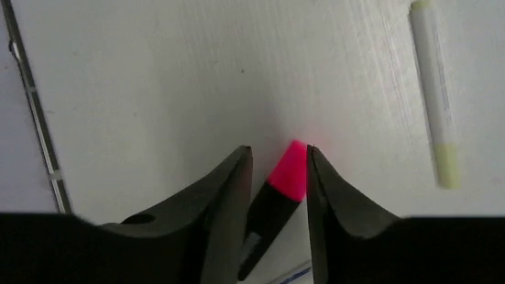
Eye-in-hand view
- How far back from the lens is the pink-capped marker located at [281, 193], in centimeters?
= 23.4
- How far to the side of the end effector does the white stick located at [428, 54] lie, in centimeters? Positive means left.
= -9.2
- What advance is still needed to bring the fingertips level with the white stick located at [428, 54], in centimeters?
= 9.4
